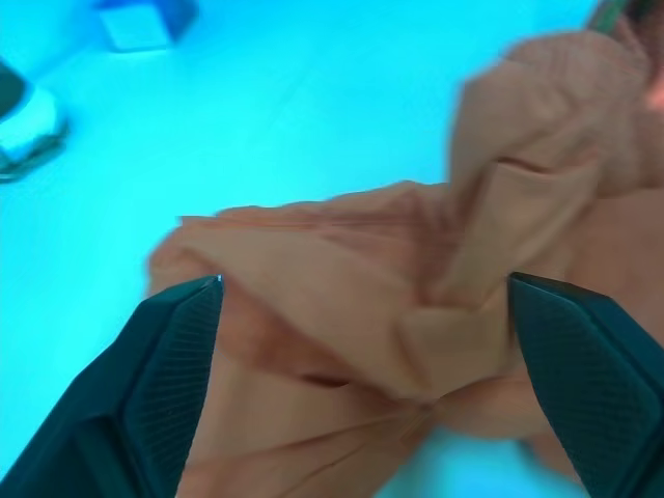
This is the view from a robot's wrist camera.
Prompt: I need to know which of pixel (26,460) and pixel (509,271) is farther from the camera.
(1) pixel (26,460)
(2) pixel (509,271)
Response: (2)

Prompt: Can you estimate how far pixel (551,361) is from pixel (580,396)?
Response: 1.1 centimeters

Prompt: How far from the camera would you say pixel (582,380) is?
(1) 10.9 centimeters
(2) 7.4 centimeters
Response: (2)

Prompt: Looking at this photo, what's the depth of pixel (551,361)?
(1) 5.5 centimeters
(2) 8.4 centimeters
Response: (2)

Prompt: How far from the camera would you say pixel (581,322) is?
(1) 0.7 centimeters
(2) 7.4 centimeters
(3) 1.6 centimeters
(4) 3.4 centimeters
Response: (2)

